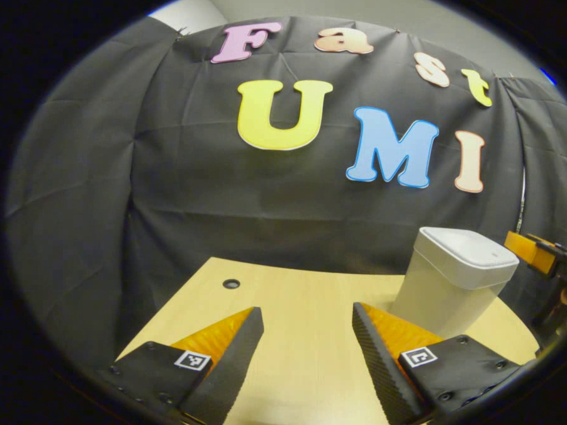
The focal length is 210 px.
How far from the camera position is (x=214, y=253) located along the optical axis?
812 millimetres

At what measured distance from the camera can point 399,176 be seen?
66.7 cm

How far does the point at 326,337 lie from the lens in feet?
1.25

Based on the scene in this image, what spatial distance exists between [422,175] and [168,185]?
1044 mm

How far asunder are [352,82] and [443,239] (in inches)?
27.49

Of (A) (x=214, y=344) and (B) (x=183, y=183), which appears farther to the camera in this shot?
(B) (x=183, y=183)

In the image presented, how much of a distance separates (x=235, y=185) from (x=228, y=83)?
0.49m

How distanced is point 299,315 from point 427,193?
71.6 cm

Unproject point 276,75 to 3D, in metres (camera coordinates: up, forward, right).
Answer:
(0.612, 0.619, -0.046)

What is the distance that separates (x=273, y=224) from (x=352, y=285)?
0.38 meters

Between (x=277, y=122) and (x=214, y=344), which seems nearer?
(x=214, y=344)

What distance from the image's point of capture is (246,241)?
31.11 inches

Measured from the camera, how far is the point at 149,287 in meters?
0.89

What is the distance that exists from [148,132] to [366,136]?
91.6 centimetres

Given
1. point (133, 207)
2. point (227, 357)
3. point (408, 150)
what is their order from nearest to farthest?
point (227, 357), point (408, 150), point (133, 207)

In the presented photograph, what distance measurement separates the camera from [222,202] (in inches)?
29.83

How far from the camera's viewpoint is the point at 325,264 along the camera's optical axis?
0.78 meters

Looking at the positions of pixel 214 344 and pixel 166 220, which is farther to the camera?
pixel 166 220

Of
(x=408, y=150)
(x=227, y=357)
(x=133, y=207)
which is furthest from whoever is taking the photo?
(x=133, y=207)

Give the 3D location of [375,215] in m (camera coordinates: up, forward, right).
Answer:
(-0.010, 0.714, 0.352)

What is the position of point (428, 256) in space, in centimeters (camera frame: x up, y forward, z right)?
(-10.4, 33.1, 30.3)

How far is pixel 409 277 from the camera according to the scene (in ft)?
1.26

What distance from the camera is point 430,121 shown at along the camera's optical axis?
22.90 inches
